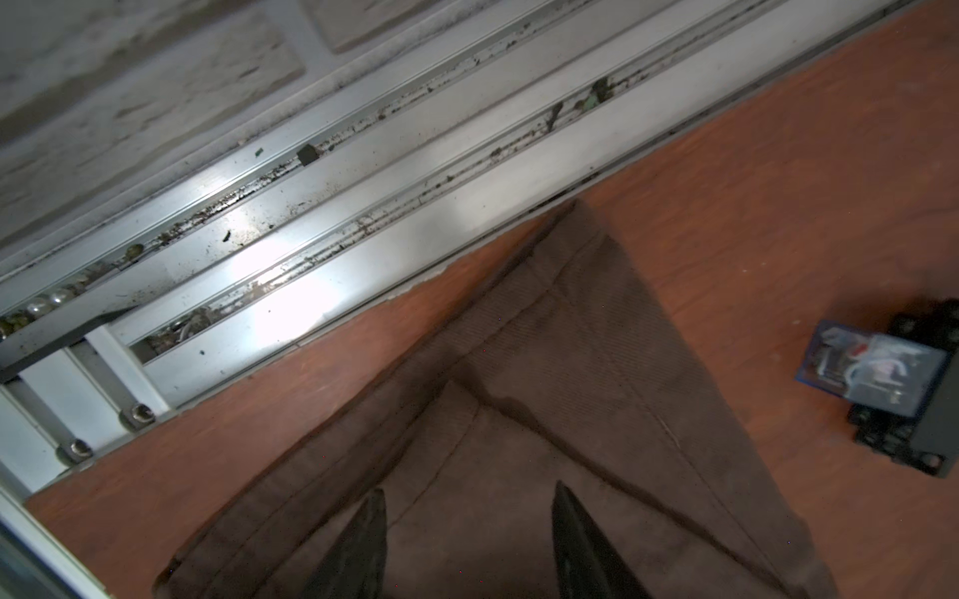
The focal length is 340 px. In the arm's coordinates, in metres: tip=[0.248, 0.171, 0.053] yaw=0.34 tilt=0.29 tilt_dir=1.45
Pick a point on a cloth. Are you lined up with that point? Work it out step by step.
Cloth: at (561, 385)
Spot straight below the gripper: (460, 419)
Gap right in the image ~ 0.042 m
Gap up in the image ~ 0.010 m
Image right, in the arm's axes = (cos(yaw), sin(yaw)) = (cos(0.34), sin(0.34)) = (0.943, 0.333)
Image up, in the arm's axes = (-sin(yaw), cos(yaw)) = (-0.333, 0.943)
Move = gap right * image right + gap up * image up = 0.042 * (0.943, 0.333) + 0.010 * (-0.333, 0.943) = (0.036, 0.023) m
Target = tip + move = (0.248, 0.171) + (0.036, 0.023) = (0.284, 0.194) m
Length of the move = sqrt(0.036**2 + 0.023**2) = 0.043 m
Lined up (within 0.02 m)? 0.043 >= 0.02, so no
